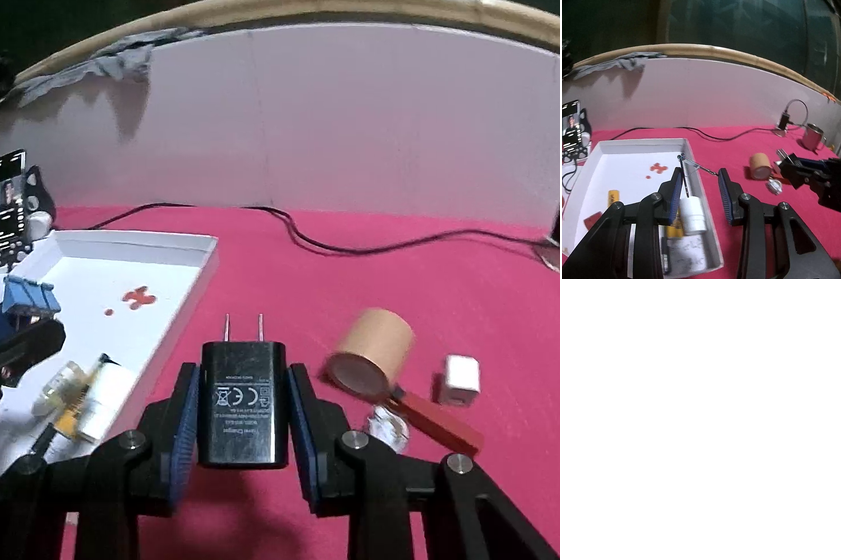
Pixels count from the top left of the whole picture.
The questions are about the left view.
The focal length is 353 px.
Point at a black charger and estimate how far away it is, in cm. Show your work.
Pixel: (244, 404)
Endpoints: (199, 392), (283, 391)
Size in the image = √((283 - 199)² + (392 - 391)²) = 84 px
True size ≈ 2.7 cm
Depth = focal length · true size / size in the image = 353 · 2.7 / 84 = 11.3 cm
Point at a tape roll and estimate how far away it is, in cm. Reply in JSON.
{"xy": [370, 349], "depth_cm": 21.8}
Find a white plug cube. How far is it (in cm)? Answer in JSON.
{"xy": [460, 380], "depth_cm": 20.6}
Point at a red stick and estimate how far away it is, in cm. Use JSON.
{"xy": [441, 424], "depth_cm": 19.3}
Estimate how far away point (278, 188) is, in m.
0.470
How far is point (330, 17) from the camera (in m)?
0.339
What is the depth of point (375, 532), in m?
0.049
